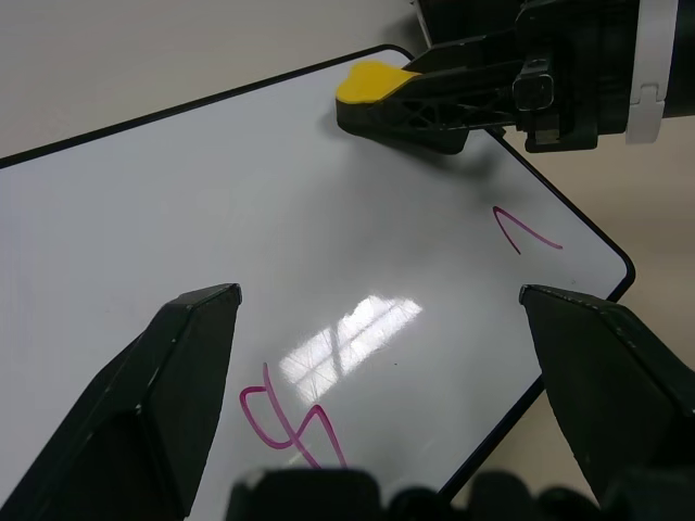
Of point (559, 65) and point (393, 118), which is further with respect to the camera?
point (393, 118)

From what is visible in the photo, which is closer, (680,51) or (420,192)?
(680,51)

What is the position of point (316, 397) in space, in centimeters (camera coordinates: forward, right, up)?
(15.3, -1.1, -4.8)

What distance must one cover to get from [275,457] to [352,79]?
16.1 centimetres

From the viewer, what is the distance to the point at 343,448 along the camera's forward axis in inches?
5.73

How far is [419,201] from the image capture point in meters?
0.207

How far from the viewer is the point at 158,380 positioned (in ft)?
0.204

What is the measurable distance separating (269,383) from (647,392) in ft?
0.385

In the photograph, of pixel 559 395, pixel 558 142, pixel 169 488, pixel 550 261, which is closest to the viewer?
pixel 169 488

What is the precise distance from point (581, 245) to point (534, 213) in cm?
2.8

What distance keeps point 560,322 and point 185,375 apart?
7.3 centimetres

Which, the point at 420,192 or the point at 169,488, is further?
the point at 420,192

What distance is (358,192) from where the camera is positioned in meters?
0.202

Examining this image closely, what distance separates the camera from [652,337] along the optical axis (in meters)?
0.070

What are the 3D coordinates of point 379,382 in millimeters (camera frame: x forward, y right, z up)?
(159, 12, -44)

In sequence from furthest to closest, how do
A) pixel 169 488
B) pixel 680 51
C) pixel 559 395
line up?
1. pixel 680 51
2. pixel 559 395
3. pixel 169 488

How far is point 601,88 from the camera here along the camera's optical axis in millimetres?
144

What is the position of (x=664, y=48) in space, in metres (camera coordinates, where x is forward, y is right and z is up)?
(0.132, 0.099, 0.068)

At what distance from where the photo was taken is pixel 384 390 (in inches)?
6.21

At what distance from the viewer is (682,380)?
6.2 cm

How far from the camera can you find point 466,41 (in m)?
0.187

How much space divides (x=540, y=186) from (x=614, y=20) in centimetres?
10.2

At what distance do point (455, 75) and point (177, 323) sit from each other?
0.141 meters
